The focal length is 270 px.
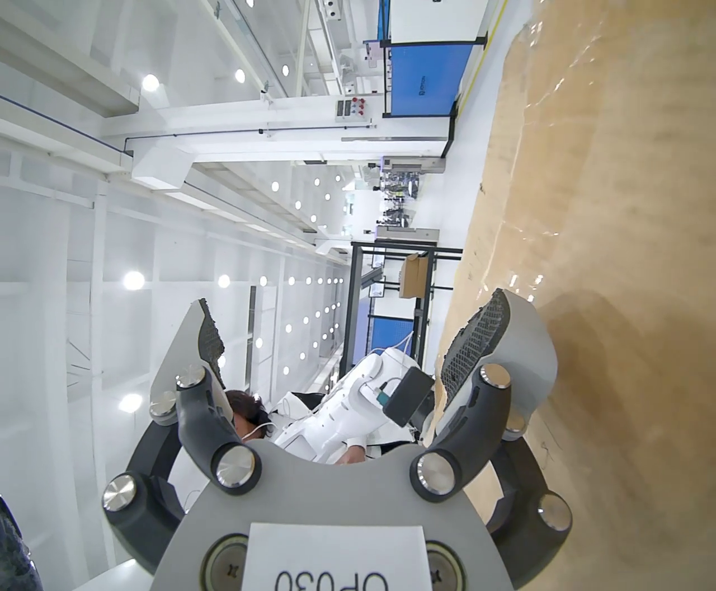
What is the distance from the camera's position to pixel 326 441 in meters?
0.512

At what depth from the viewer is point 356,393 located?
473mm

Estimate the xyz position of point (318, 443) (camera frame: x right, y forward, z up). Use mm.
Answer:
(-41, 524, -300)

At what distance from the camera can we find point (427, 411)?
1.183 feet

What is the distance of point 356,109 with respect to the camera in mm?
3574

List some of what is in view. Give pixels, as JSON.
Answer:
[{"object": "taped cardboard", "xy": [615, 197]}]

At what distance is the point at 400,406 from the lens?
0.301 meters

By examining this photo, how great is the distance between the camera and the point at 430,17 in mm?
2362

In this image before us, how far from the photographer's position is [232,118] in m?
3.698

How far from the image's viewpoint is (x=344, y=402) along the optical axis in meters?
0.483
